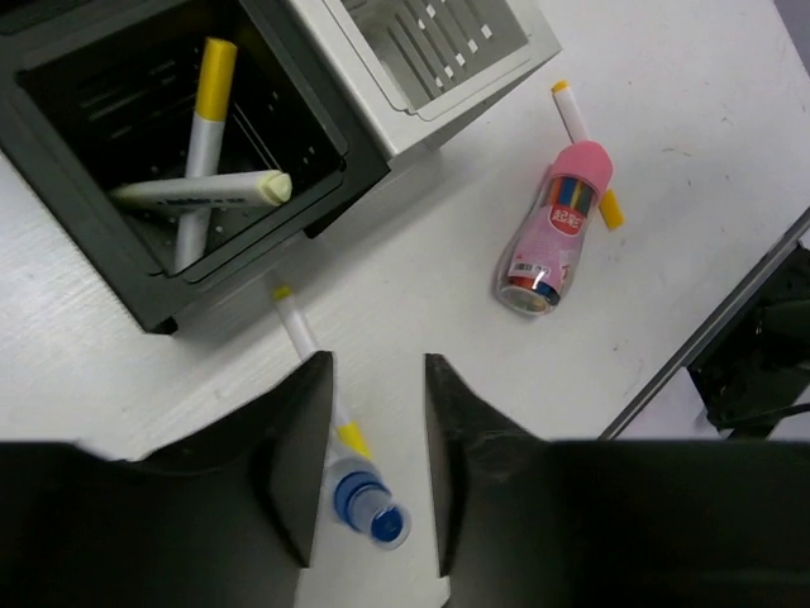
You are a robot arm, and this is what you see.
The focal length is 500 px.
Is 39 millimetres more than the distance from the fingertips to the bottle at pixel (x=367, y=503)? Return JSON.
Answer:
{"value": false}
